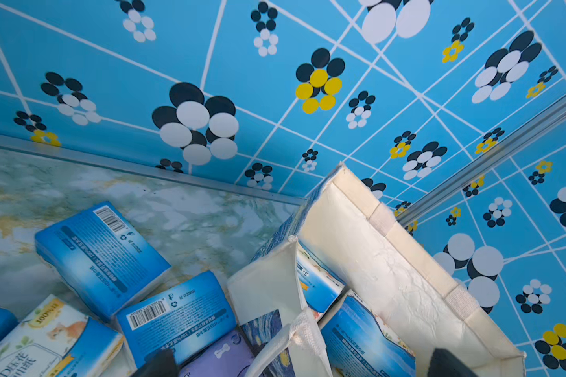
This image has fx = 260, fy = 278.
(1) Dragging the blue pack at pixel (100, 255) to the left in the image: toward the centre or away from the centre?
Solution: Away from the centre
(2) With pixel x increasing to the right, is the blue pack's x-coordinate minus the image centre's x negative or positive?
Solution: Negative
